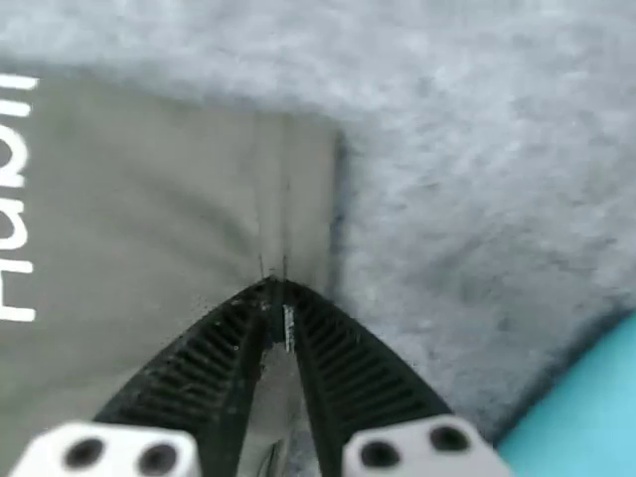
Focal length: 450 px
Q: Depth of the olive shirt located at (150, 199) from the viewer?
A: 11.9 centimeters
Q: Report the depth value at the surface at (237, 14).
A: 10.5 centimeters
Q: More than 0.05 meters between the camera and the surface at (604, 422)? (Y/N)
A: Y
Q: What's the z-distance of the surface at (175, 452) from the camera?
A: 7.3 centimeters
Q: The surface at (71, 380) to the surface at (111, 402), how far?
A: 6.7 centimeters
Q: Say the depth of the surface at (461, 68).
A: 10.9 centimeters
